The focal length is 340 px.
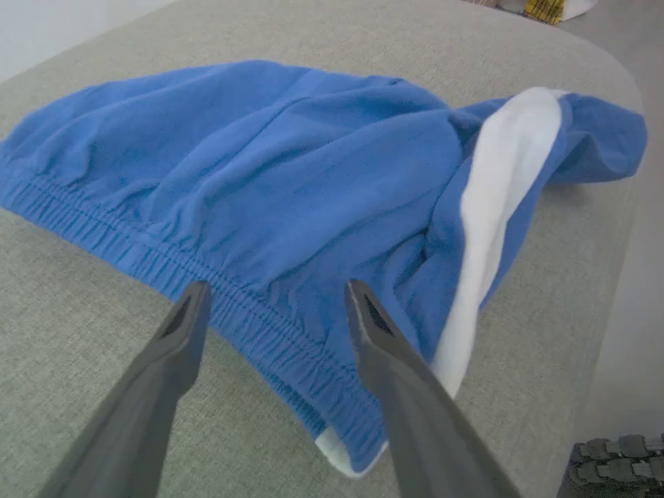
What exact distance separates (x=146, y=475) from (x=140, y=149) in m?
0.13

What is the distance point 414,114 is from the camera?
0.505 feet

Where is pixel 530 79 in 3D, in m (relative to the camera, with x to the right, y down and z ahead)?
(0.171, -0.146, 0.307)

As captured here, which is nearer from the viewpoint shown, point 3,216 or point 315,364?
point 315,364

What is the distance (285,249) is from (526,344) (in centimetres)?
12.7

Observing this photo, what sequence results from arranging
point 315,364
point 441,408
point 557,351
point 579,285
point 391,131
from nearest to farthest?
point 441,408
point 315,364
point 391,131
point 557,351
point 579,285

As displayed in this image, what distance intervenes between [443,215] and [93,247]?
13.9cm

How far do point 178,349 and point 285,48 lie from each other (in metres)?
0.30

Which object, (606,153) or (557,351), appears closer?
(557,351)

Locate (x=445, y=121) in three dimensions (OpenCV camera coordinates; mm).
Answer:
(50, -57, 157)

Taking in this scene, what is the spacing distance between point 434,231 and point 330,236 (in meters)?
0.05

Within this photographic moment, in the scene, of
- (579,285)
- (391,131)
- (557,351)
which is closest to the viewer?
(391,131)

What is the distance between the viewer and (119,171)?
0.438 feet

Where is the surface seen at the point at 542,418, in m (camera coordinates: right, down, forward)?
(0.090, 0.073, 0.156)

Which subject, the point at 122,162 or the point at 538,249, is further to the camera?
the point at 538,249

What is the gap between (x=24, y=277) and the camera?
147 mm

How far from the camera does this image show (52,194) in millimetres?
123

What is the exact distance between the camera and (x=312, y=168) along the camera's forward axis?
137mm

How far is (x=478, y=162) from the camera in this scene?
0.15 metres

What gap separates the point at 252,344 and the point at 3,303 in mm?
126

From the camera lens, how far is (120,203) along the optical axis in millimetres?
126

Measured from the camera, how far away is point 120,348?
134mm

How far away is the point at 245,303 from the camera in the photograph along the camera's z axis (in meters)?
0.12
